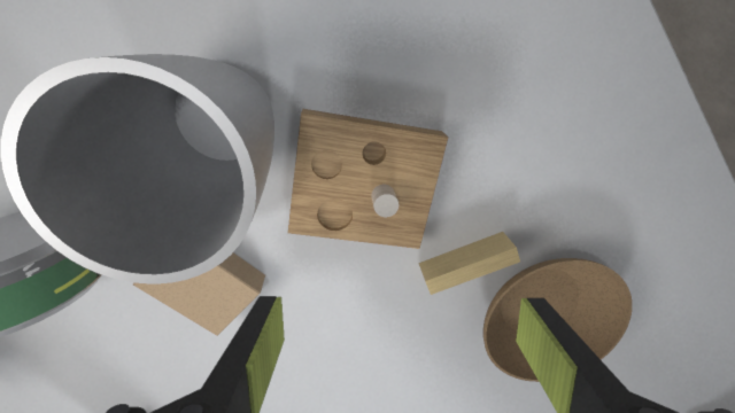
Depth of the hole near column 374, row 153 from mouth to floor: 0.9 centimeters
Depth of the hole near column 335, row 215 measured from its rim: 0.4 centimeters
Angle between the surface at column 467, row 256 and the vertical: 0°
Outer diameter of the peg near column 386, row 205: 1.4 centimeters
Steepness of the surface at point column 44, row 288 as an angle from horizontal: 55°
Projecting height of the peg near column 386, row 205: 1.6 centimeters
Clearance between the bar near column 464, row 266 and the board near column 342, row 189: 1.9 centimeters
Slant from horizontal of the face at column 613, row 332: 67°
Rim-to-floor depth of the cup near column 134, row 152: 10.8 centimeters
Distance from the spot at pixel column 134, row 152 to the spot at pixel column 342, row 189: 10.8 centimeters
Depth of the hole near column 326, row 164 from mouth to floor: 0.3 centimeters
